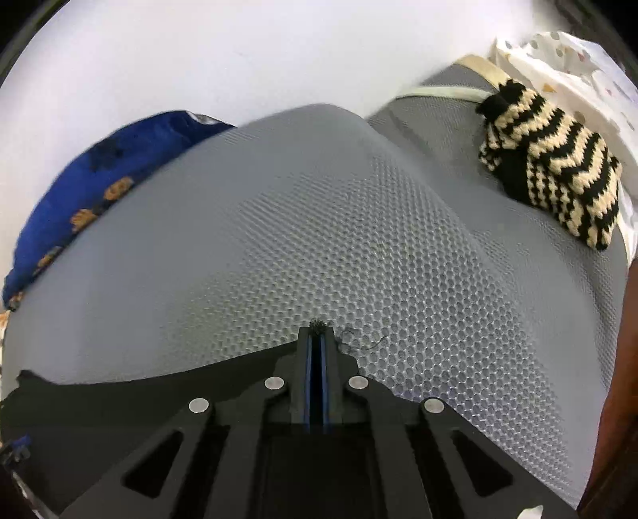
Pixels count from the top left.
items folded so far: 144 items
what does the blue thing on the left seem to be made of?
it seems to be made of fabric.
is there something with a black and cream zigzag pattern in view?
yes, there is
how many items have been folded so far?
144 items have been folded so far.
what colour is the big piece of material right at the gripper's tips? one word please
grey
Point <218, 349> is how far from the camera? [centimeters]
It's about 12.7 centimeters away.
What depth does the camera see the spot at <359, 239> at? [centimeters]
That's 15.2 centimeters.
